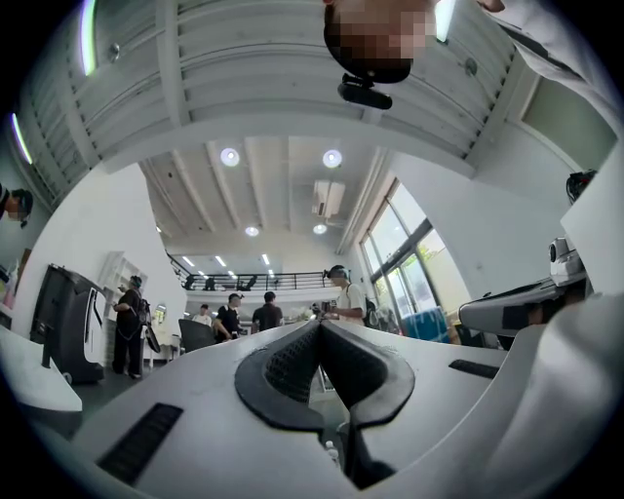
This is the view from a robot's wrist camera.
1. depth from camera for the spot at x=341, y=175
About 3.96m
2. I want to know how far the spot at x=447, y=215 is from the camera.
About 2.10m
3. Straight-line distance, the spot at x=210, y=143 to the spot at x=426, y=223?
About 5.58m
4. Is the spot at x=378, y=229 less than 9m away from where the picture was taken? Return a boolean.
True
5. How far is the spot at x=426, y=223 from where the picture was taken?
About 2.79m
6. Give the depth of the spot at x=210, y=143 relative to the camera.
About 2.83m
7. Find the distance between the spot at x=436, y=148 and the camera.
About 1.16m
